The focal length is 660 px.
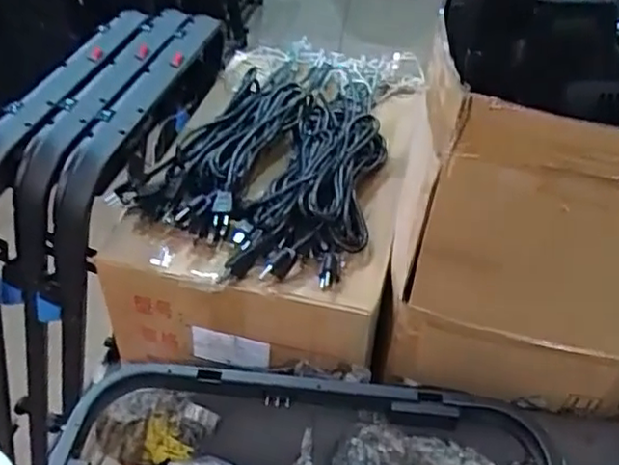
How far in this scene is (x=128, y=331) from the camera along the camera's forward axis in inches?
33.79

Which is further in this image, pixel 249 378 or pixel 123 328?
pixel 123 328

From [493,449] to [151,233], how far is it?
18.55 inches

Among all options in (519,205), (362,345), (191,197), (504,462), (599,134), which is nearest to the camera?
(599,134)

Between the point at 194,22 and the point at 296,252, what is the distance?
0.447 metres

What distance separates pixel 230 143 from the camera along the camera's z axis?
89.0 cm

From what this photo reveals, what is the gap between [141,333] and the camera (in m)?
0.855

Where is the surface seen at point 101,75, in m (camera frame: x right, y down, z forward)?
(-0.286, -0.216, 0.910)

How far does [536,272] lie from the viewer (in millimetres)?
625

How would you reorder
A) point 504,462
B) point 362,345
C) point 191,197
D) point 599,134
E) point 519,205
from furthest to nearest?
point 191,197, point 362,345, point 504,462, point 519,205, point 599,134

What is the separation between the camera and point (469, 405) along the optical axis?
692 mm

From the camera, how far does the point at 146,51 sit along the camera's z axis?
983mm

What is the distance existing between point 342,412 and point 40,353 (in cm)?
45.2

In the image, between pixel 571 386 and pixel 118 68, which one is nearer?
pixel 571 386

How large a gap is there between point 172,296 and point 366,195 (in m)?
0.313

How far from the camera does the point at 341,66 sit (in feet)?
3.671

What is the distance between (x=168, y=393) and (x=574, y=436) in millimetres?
445

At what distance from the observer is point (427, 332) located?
29.02 inches

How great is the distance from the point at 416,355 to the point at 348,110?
16.77 inches

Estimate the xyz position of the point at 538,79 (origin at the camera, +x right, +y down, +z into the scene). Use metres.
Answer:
(0.186, -0.124, 0.535)

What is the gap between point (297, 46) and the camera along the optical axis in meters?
1.173

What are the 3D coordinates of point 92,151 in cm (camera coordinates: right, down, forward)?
(-25.7, -9.5, 77.9)

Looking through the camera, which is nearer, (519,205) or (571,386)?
(519,205)
